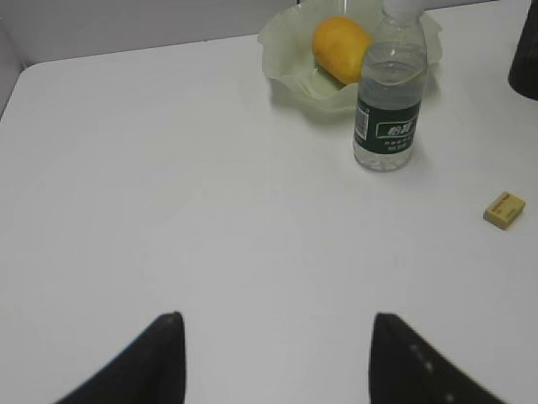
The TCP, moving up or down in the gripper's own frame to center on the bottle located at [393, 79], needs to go 1.5 inches up.
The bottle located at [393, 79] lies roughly 13.7 inches from the fingertips.
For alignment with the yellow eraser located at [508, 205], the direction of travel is right.
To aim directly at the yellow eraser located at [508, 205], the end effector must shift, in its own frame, down.
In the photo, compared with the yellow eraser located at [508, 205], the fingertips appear lower.
